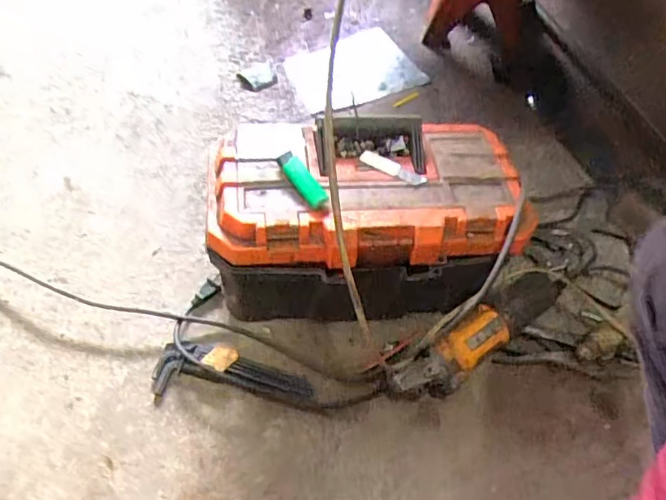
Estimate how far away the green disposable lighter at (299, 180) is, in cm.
64.3
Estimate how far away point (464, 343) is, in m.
0.726
